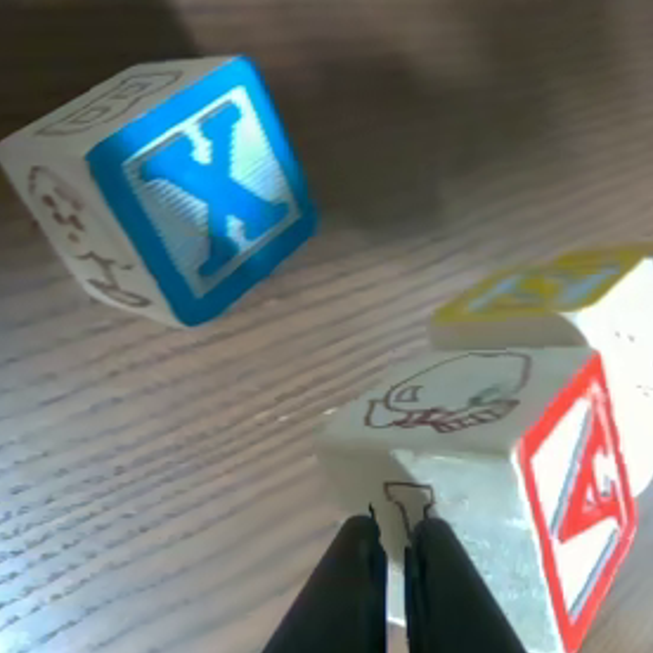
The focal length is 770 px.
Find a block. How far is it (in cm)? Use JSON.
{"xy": [152, 173], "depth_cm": 10.3}
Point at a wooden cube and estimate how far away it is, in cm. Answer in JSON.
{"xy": [616, 299], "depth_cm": 12.5}
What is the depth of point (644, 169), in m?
0.27
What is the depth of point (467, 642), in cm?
6.3
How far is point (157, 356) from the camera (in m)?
0.14
